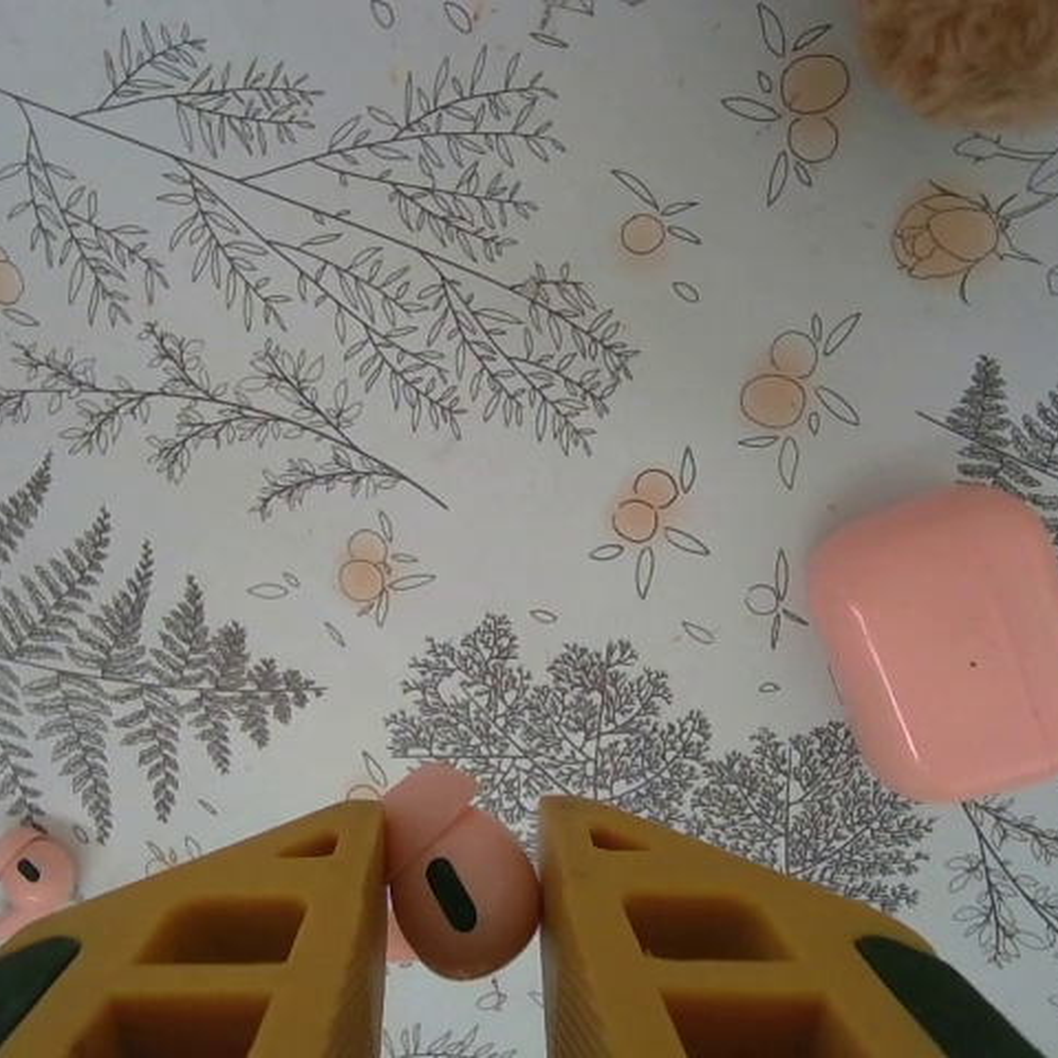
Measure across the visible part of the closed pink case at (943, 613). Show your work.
True size ~ 5.8 cm
Endpoints: (905, 503), (1006, 790)
Apparent size = sqrt((1006 - 905)**2 + (790 - 503)**2) = 304 px
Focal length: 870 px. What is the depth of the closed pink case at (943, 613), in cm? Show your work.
Depth = focal length * true size / apparent size = 870 * 5.8 / 304 = 16.6 cm
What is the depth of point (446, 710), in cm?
19.7
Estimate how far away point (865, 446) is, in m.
0.176
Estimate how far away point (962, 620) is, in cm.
15.9
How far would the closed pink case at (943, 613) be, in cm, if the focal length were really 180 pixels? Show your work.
Depth = focal length * true size / apparent size = 180 * 5.8 / 304 = 3.4 cm
